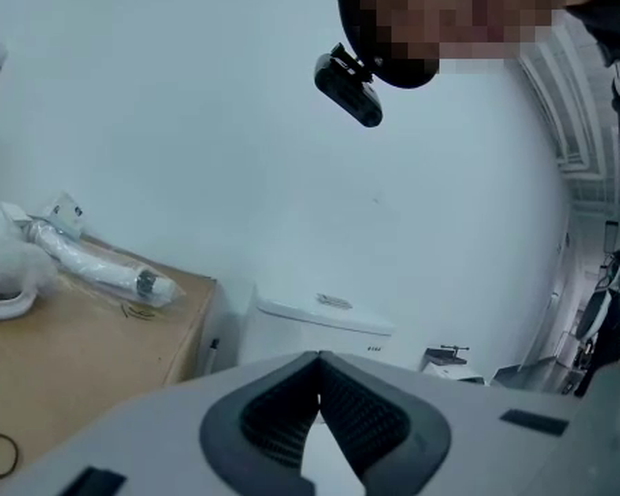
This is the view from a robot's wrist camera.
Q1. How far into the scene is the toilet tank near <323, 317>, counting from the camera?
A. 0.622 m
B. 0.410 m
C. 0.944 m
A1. B

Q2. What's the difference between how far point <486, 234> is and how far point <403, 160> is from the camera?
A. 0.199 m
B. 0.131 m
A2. A

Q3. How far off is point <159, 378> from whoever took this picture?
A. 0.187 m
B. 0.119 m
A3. A

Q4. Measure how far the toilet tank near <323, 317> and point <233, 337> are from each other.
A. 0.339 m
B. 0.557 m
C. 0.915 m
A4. A

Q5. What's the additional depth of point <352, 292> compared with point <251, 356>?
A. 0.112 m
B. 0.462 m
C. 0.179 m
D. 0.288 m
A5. D

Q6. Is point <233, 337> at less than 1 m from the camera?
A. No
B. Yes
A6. B

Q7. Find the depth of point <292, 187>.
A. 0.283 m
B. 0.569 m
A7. B

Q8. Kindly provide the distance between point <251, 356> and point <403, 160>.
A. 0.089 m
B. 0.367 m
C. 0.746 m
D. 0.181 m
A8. C

